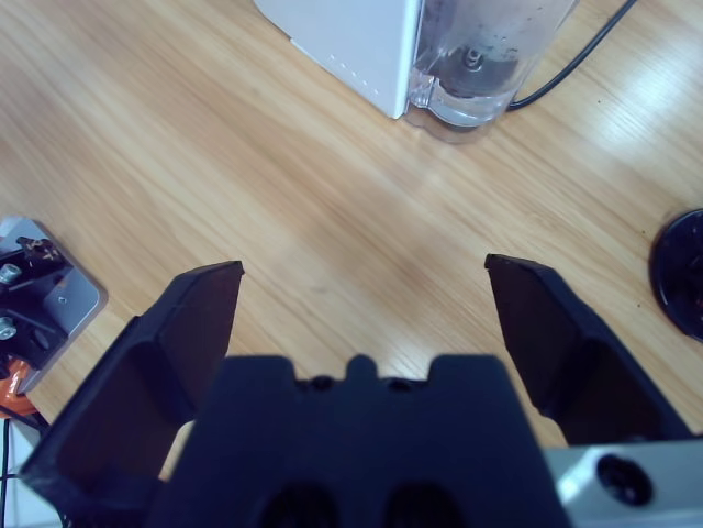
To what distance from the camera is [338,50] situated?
25.3cm

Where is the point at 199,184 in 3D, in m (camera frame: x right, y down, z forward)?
(-0.139, -0.082, 0.281)

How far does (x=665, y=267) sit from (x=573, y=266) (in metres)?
0.069

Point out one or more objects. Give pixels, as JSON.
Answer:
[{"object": "black cable", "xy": [573, 63]}]

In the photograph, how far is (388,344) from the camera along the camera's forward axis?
10.13 inches

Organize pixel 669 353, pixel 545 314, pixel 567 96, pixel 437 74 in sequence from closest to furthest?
pixel 545 314
pixel 437 74
pixel 669 353
pixel 567 96

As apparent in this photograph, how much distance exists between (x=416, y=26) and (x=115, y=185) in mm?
272

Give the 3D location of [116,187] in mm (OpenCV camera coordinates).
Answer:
(-213, -80, 283)

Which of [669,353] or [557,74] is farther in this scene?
[557,74]

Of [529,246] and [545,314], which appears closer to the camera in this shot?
[545,314]

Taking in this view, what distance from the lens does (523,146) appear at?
275mm

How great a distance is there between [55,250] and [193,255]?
0.361 ft

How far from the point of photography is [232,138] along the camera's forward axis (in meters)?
0.285

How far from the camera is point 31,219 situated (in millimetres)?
282

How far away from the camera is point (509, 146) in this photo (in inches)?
10.86

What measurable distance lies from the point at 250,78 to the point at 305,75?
0.050m

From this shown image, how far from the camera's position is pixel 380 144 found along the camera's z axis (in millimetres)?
280

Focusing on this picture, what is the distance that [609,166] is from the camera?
271 mm
